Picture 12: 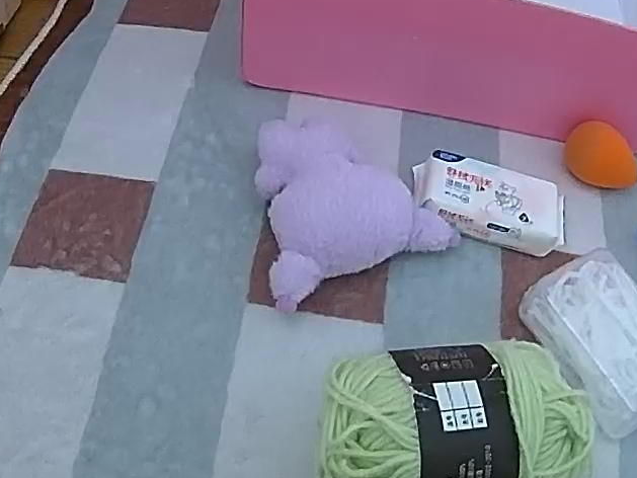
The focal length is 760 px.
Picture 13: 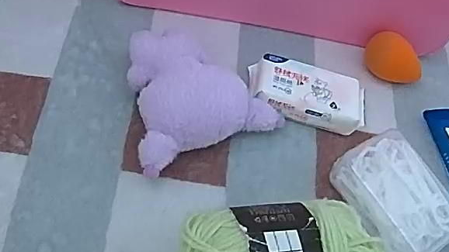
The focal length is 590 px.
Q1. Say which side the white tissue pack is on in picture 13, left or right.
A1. right

